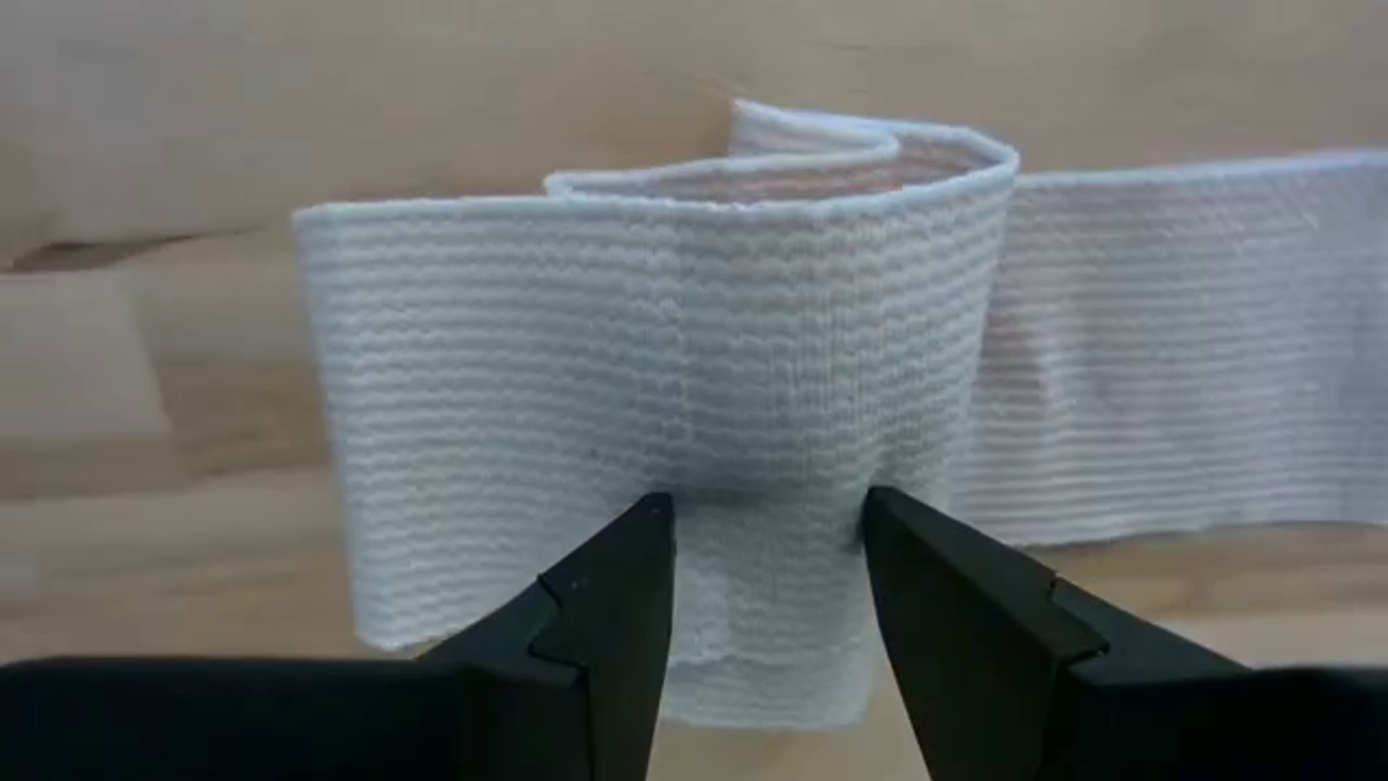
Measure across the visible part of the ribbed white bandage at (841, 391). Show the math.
Real span ≈ 10.8 cm
Opposite edges: (841, 118), (841, 723)
Apparent span = 723 − 118 = 605 px
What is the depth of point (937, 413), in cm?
11.6
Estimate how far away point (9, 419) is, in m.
0.139
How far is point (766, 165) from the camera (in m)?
0.114
